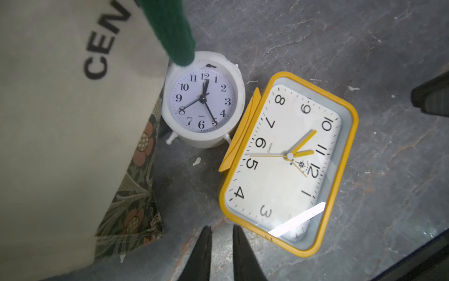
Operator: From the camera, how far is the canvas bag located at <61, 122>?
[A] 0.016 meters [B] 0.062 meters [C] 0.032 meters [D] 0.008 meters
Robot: [B]
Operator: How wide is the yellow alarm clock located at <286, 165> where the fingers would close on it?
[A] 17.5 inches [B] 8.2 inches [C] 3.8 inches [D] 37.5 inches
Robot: [C]
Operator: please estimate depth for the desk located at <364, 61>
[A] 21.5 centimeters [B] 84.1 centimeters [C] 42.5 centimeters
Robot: [A]
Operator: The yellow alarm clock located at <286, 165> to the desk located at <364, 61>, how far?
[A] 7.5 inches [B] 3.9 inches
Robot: [A]
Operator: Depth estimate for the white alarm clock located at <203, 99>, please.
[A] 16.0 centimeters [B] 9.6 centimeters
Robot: [A]
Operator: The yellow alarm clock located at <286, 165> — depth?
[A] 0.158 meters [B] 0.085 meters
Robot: [A]
